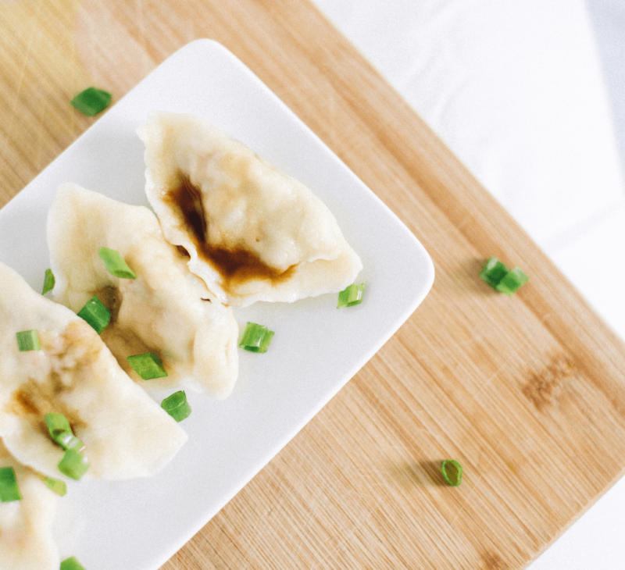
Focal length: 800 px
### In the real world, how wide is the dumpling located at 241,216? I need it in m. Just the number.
0.043

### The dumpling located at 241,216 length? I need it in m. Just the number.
0.082

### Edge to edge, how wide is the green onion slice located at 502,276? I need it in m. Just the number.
0.009

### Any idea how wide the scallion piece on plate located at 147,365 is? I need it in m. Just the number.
0.008

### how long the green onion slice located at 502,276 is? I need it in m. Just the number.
0.015

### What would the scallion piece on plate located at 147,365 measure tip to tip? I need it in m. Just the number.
0.014

